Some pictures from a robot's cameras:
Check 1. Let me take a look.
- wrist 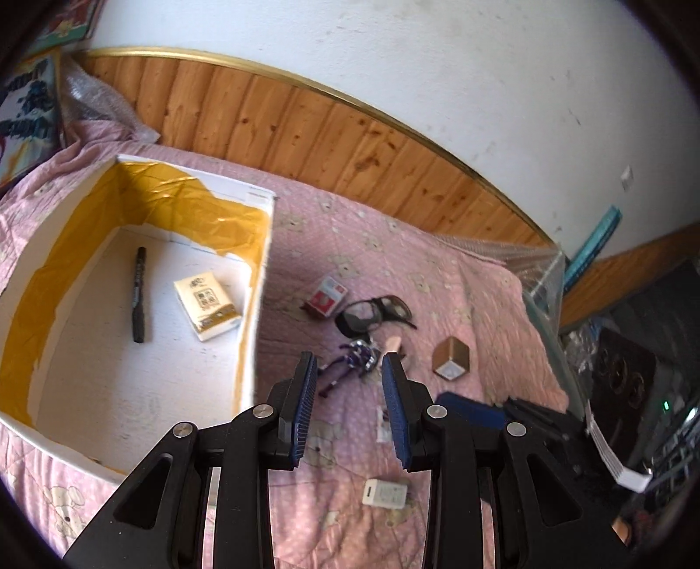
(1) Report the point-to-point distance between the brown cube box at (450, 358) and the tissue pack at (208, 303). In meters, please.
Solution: 0.334
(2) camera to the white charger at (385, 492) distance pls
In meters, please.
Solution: 0.222
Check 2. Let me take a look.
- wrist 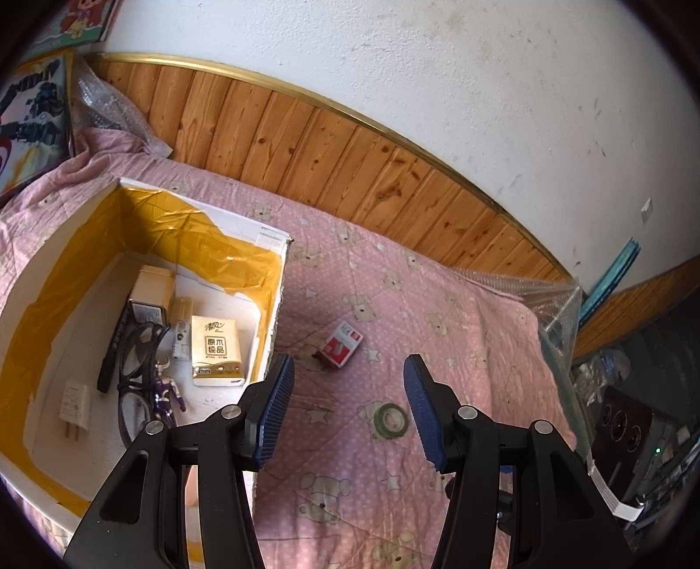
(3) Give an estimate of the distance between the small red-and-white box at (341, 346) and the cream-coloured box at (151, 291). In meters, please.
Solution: 0.240
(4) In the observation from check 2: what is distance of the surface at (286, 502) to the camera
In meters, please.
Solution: 0.197
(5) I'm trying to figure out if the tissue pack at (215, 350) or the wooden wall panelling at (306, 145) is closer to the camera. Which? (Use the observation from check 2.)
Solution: tissue pack
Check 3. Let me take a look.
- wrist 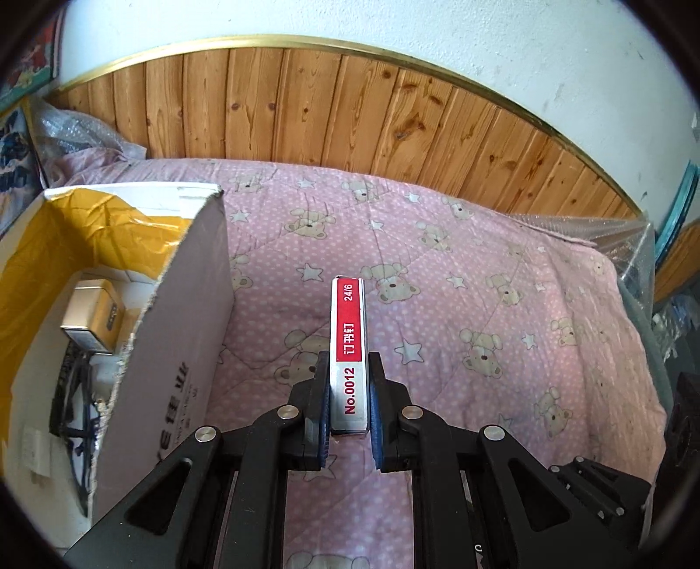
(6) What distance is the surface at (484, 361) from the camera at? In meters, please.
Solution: 0.250
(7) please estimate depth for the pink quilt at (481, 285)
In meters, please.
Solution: 0.328
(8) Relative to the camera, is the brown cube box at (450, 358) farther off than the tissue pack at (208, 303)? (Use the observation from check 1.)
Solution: Yes.
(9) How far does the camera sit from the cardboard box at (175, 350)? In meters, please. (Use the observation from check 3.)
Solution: 0.111
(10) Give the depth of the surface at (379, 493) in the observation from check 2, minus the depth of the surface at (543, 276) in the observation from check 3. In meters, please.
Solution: -0.137
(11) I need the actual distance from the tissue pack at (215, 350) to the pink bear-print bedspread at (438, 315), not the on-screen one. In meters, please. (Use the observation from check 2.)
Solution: 0.433
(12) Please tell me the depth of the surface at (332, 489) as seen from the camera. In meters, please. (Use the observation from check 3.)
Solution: 0.154
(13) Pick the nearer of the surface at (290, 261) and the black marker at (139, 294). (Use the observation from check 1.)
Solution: black marker at (139, 294)
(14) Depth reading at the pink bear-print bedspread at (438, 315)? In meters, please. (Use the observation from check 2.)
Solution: 0.536
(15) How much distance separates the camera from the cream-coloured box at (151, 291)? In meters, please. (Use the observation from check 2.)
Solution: 0.226
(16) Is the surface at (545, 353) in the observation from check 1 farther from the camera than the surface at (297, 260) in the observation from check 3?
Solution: Yes.
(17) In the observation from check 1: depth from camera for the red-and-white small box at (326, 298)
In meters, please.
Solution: 0.374
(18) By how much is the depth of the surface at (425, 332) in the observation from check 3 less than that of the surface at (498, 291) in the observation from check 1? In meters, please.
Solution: 0.485
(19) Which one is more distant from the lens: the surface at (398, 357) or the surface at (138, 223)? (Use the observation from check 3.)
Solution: surface at (398, 357)
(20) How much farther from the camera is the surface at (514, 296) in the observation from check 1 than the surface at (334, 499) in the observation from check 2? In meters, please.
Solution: 0.561
